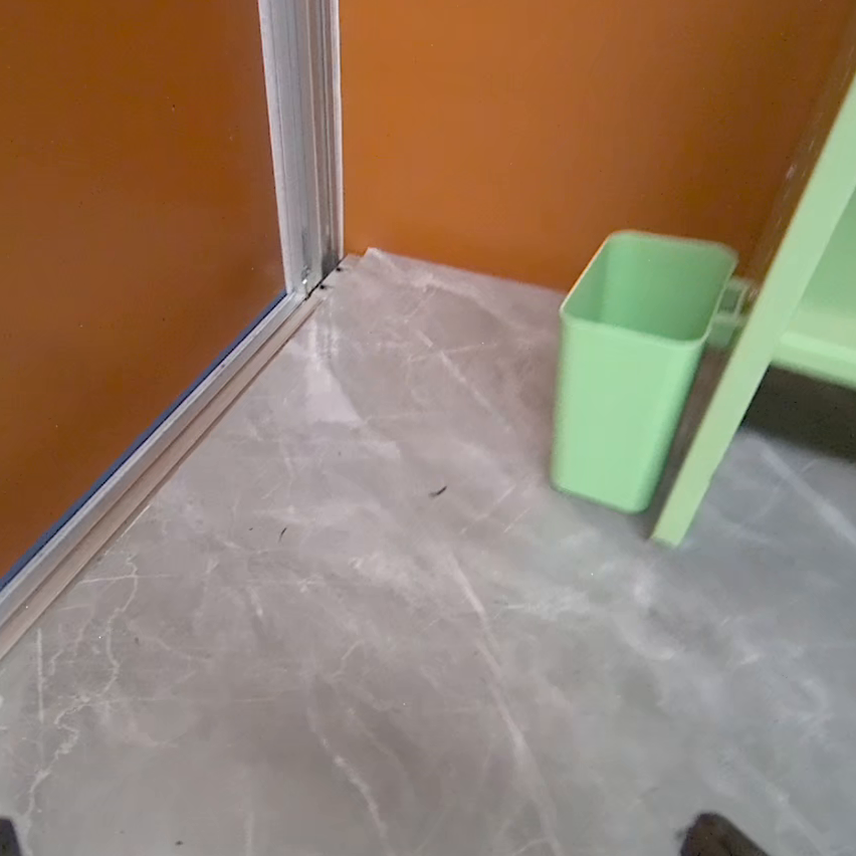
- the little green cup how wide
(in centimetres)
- I'd estimate 6 centimeters.
